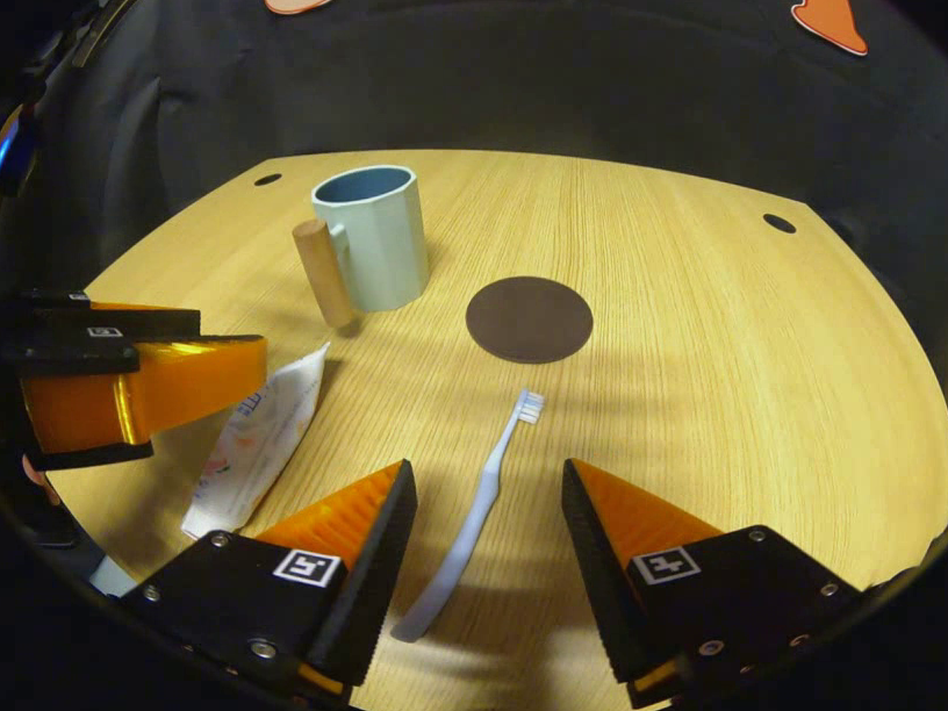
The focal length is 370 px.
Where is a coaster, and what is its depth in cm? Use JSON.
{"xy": [529, 320], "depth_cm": 25.7}
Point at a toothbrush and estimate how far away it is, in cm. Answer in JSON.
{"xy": [480, 509], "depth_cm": 15.3}
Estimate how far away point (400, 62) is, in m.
0.469
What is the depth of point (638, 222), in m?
0.371
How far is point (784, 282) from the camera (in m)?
0.288
